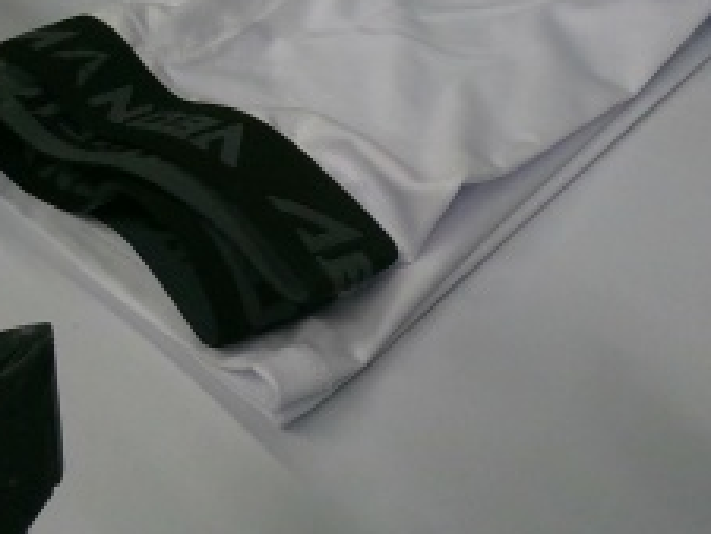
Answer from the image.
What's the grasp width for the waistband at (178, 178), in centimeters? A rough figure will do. Roughly 5 cm.
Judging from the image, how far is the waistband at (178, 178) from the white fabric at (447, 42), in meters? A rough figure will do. Roughly 0.13 m.
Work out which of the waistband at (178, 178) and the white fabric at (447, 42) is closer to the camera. The waistband.
